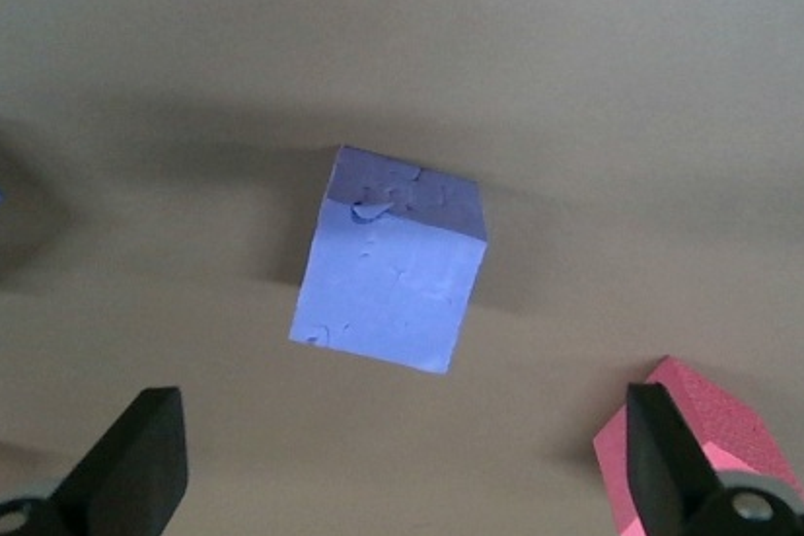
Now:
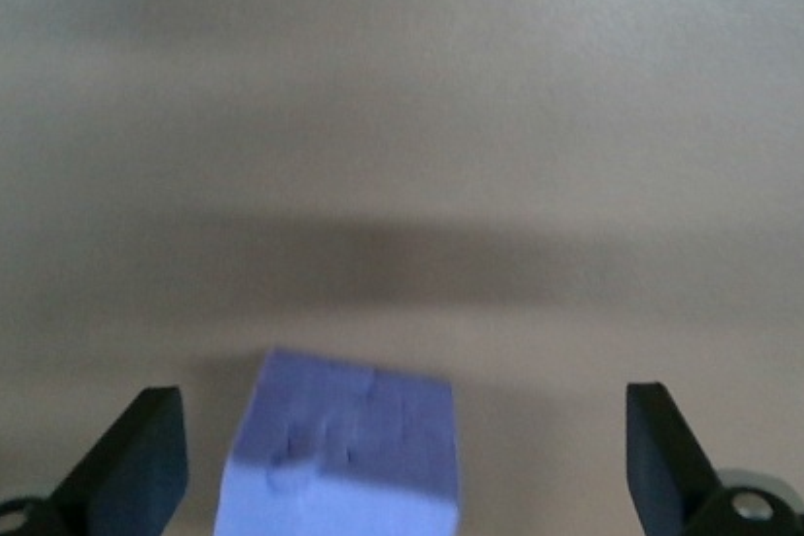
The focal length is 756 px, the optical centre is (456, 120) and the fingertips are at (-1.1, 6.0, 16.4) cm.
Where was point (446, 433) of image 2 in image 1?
[475, 207]
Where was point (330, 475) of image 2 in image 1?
[396, 215]
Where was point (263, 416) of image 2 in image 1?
[344, 179]
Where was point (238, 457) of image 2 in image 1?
[331, 196]
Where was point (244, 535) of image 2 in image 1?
[332, 249]
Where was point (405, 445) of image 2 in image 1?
[446, 208]
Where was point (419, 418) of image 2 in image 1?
[454, 196]
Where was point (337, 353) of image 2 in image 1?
[393, 154]
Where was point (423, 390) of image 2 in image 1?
[456, 182]
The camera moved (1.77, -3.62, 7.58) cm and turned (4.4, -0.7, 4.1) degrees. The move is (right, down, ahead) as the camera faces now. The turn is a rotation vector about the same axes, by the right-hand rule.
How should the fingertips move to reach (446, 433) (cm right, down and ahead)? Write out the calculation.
Same point in image 1: (475, 207)
Lens distortion: small
Corrected for the turn = (475, 207) rotated by (-4.4, 0.7, -4.1) degrees = (493, 265)
Shift in y = 265 - 433 = -168 px
Pixels from centre = 265 - 120 = 145 px
Depth = (focal length × move down - pixels from centre × move ahead) / shift = (756 × (-3.62) - 145 × 7.58) / (-168) = (-2736.72 - 1099.1) / (-168) = -3835.82 / (-168) = 22.8 cm
Right of the camera = (x - centre x) × depth / focal length = (446 - 456) × 22.8 / 756 = -0.3 cm
Down from the camera = (y - centre y) × depth / focal length = (433 - 120) × 22.8 / 756 = 9.4 cm
Offset = (right, down, depth) - fingertips = (-0.3, 9.4, 22.8) - (-1.1, 6.0, 16.4) = (0.8, 3.4, 6.4) cm
Would the fingertips close on that exact spot? no
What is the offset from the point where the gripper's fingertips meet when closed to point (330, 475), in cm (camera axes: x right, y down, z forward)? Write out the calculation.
Same point in image 1: (396, 215)
Lens distortion: small
Corrected for the turn = (396, 215) rotated by (-4.4, 0.7, -4.1) degrees = (414, 278)
Shift in y = 278 - 475 = -197 px
Pixels from centre = 278 - 120 = 158 px
Depth = (focal length × move down - pixels from centre × move ahead) / shift = (756 × (-3.62) - 158 × 7.58) / (-197) = (-2736.72 - 1197.64) / (-197) = -3934.36 / (-197) = 20.0 cm
Right of the camera = (x - centre x) × depth / focal length = (330 - 456) × 20.0 / 756 = -3.3 cm
Down from the camera = (y - centre y) × depth / focal length = (475 - 120) × 20.0 / 756 = 9.4 cm
Offset = (right, down, depth) - fingertips = (-3.3, 9.4, 20.0) - (-1.1, 6.0, 16.4) = (-2.2, 3.4, 3.6) cm
Would the fingertips close on that exact spot? no
